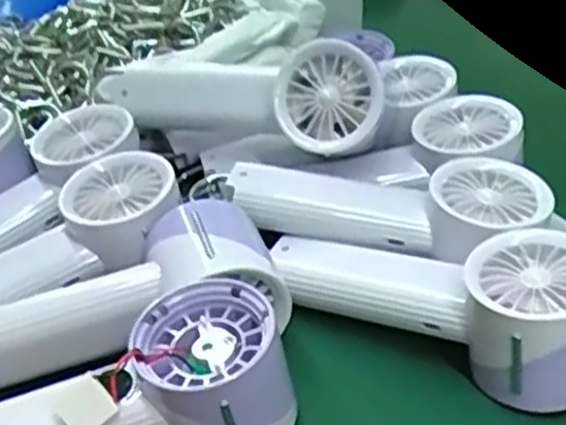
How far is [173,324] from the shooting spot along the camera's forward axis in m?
0.351

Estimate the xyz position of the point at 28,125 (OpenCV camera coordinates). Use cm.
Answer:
(-17.4, -6.0, 53.4)

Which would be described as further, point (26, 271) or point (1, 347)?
point (26, 271)

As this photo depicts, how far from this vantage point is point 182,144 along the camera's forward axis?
0.519 meters

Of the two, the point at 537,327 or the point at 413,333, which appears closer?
the point at 537,327

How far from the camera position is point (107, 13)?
613mm

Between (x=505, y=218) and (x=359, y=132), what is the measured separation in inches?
3.65

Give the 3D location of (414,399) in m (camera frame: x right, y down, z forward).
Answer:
(0.064, 0.091, 0.380)

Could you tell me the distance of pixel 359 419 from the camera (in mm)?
372

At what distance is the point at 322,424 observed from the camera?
36.7 centimetres

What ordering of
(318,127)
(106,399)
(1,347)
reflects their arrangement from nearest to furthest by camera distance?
(106,399), (1,347), (318,127)

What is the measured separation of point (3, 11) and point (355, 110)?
46.6 cm

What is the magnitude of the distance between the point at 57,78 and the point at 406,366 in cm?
33.2

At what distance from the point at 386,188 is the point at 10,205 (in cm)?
22.1

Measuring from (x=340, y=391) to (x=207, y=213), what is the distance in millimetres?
112

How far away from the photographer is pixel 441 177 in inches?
16.55

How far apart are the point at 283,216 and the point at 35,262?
5.33 inches

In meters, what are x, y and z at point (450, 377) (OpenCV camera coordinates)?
(0.082, 0.081, 0.387)

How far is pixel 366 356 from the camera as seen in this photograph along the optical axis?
38.8 centimetres

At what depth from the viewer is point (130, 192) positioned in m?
0.422

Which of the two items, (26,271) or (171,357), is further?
(26,271)

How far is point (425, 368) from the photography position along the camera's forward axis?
0.388 meters

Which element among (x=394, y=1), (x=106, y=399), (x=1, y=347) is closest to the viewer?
(x=106, y=399)
